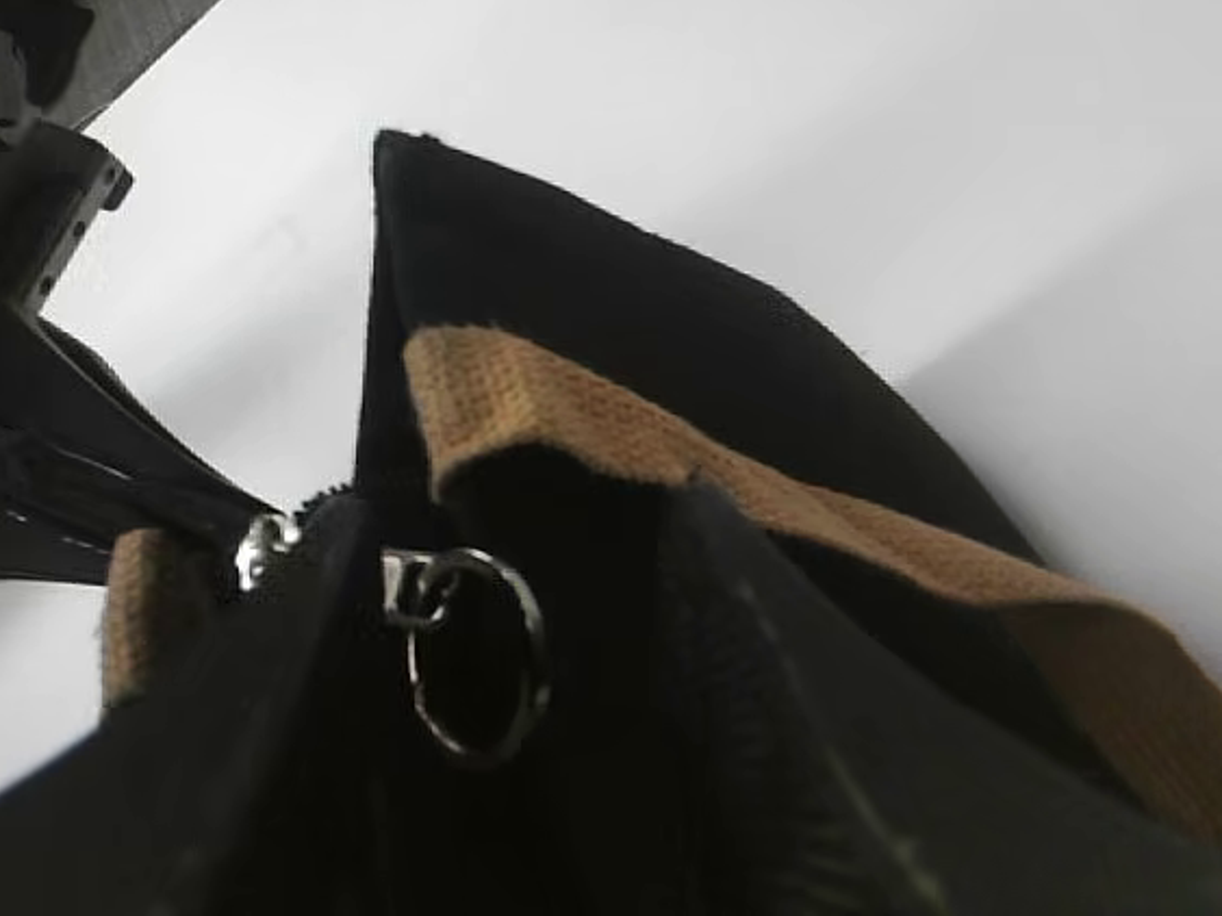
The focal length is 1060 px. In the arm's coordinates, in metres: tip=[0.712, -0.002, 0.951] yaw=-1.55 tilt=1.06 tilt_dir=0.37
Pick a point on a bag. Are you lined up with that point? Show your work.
Bag: pixel (834, 632)
Spot straight below the gripper: (896, 789)
Offset right in the image ≈ 0.037 m (measured in the arm's xy plane; from this camera angle, the point appears left of the landing spot)
Offset up in the image ≈ -0.015 m (measured in the arm's xy plane; from this camera angle, the point appears above the landing spot)
Image right, in the arm's axes = (cos(yaw), sin(yaw)) = (cos(-1.55), sin(-1.55)) = (0.021, -1.000)
Image up, in the arm's axes = (-sin(yaw), cos(yaw)) = (1.000, 0.021)
Move = offset right × image right + offset up × image up = 0.037 × (0.021, -1.000) + (-0.015) × (1.000, 0.021) = (-0.014, -0.037) m
Target = tip + move = (0.712, -0.002) + (-0.014, -0.037) = (0.698, -0.039) m
Distance to move = √((-0.014)² + (-0.037)²) = 0.040 m
Lined up (within 0.02 m)? 0.040 ≥ 0.02, so no
